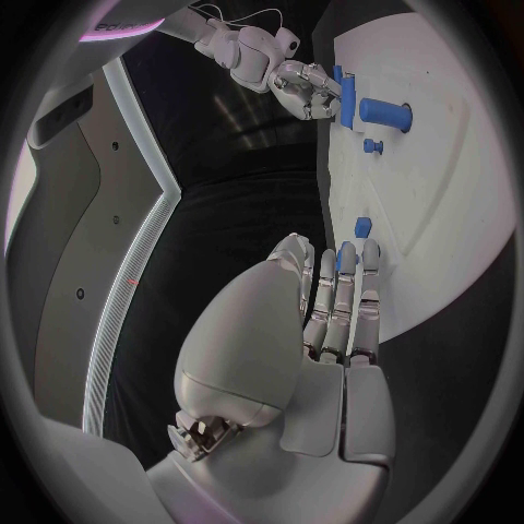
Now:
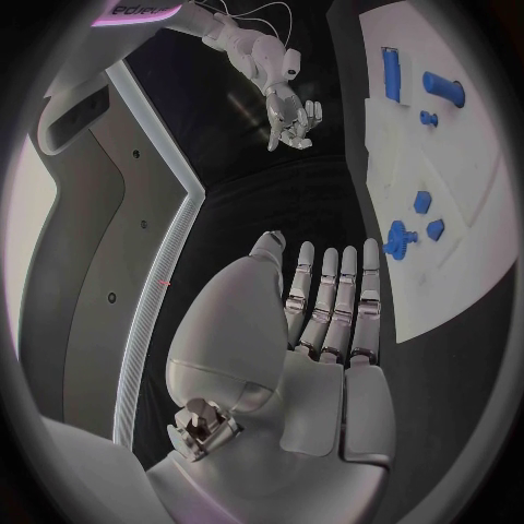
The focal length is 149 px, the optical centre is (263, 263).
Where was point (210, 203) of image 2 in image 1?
[185, 205]
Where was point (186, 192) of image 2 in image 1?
[161, 191]
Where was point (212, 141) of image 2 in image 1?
[192, 143]
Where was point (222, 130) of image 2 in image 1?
[202, 133]
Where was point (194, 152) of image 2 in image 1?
[174, 151]
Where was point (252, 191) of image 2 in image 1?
[226, 198]
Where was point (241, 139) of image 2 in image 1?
[220, 145]
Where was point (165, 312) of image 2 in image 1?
[133, 312]
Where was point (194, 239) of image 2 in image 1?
[166, 240]
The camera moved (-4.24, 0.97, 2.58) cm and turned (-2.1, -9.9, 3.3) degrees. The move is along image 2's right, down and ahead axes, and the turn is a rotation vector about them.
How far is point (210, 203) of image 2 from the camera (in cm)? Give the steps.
Same point in image 1: (185, 205)
Lens distortion: too large to triangulate
Depth by eye ≈ 167.5 cm
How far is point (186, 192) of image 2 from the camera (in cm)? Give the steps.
Same point in image 1: (161, 191)
Lens distortion: too large to triangulate
Depth by eye ≈ 155.0 cm
